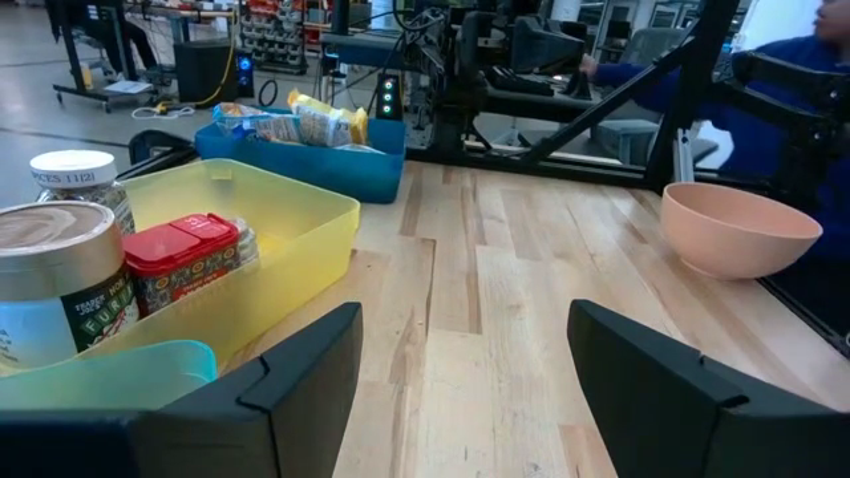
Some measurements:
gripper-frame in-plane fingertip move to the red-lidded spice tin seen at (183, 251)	15.3 cm to the left / 3.4 cm down
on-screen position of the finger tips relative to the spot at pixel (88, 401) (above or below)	above
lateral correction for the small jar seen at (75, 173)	left
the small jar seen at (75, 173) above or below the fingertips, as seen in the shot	above
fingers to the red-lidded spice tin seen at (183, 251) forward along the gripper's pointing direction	13.6 cm
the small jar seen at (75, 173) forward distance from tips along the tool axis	17.7 cm
